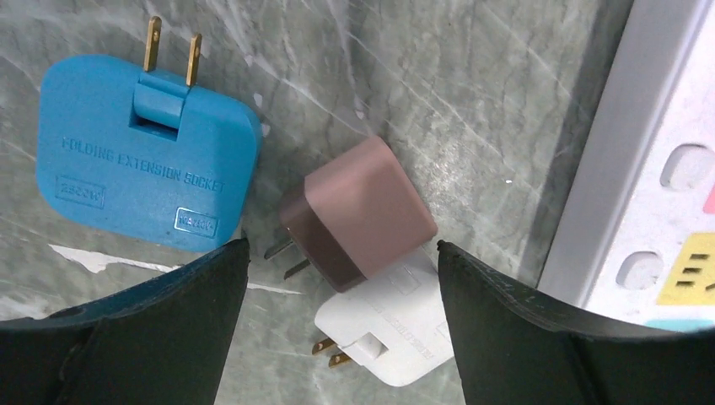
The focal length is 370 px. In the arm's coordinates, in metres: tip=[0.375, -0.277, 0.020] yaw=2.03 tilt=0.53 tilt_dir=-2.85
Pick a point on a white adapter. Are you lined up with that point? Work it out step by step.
White adapter: at (383, 320)
Spot straight below the gripper: (341, 247)
Gap right in the image ≈ 0.017 m
Gap up in the image ≈ -0.031 m
Image right, in the arm's axes = (cos(yaw), sin(yaw)) = (cos(2.03), sin(2.03)) = (-0.443, 0.896)
Image up, in the arm's axes = (-sin(yaw), cos(yaw)) = (-0.896, -0.443)
Move = gap right × image right + gap up × image up = 0.017 × (-0.443, 0.896) + (-0.031) × (-0.896, -0.443) = (0.020, 0.029) m
New position = tip + move = (0.375, -0.277) + (0.020, 0.029) = (0.395, -0.248) m
Distance to move = √(0.020² + 0.029²) = 0.035 m
Lined up (within 0.02 m)? 0.035 ≥ 0.02, so no
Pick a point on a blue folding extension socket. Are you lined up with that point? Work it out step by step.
Blue folding extension socket: at (150, 141)
Spot straight below the gripper: (341, 247)
Gap right in the image ≈ -0.061 m
Gap up in the image ≈ 0.047 m
Image right, in the arm's axes = (cos(yaw), sin(yaw)) = (cos(2.03), sin(2.03)) = (-0.443, 0.896)
Image up, in the arm's axes = (-sin(yaw), cos(yaw)) = (-0.896, -0.443)
Move = gap right × image right + gap up × image up = -0.061 × (-0.443, 0.896) + 0.047 × (-0.896, -0.443) = (-0.015, -0.075) m
New position = tip + move = (0.375, -0.277) + (-0.015, -0.075) = (0.360, -0.352) m
Distance to move = √((-0.015)² + (-0.075)²) = 0.076 m
Lined up (within 0.02 m)? 0.076 ≥ 0.02, so no
